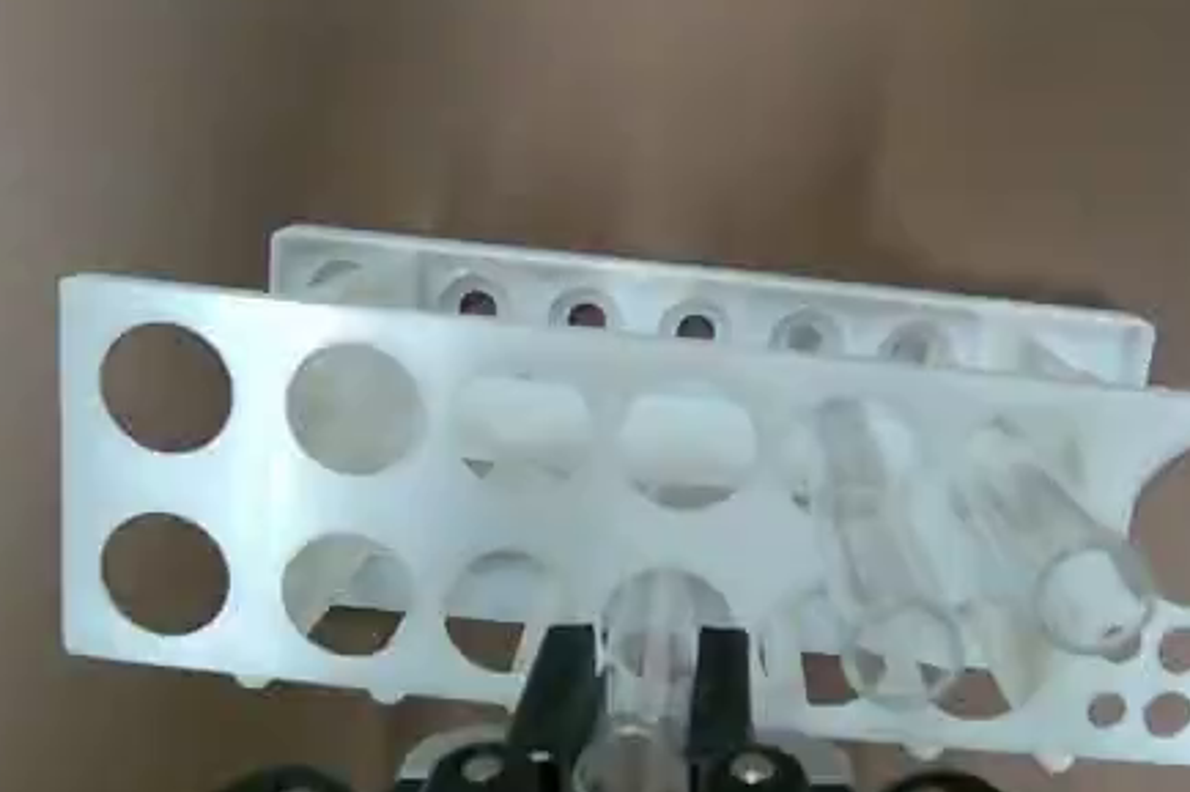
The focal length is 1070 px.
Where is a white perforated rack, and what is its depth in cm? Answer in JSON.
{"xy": [566, 530], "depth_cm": 17.8}
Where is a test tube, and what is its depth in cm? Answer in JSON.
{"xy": [900, 628], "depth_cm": 17.4}
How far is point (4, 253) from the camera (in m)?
0.269
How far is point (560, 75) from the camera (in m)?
0.259
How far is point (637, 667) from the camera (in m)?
0.152
